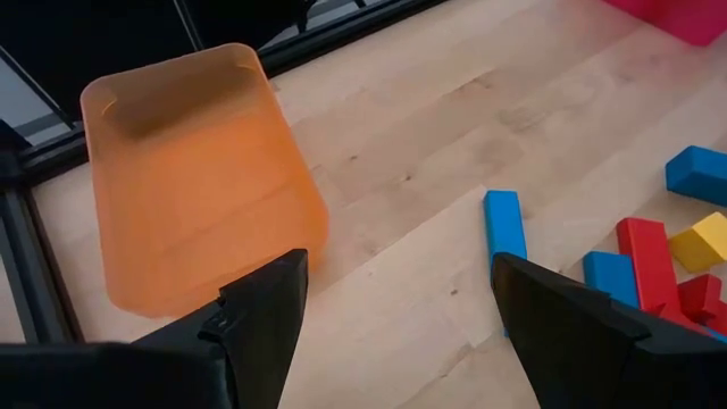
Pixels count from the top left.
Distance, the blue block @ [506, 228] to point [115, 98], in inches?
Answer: 12.4 inches
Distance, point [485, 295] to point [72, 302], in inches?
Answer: 11.7 inches
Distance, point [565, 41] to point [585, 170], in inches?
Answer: 6.8 inches
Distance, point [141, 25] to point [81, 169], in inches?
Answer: 45.9 inches
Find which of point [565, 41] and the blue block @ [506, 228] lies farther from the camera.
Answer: point [565, 41]
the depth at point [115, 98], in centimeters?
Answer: 27.9 centimeters
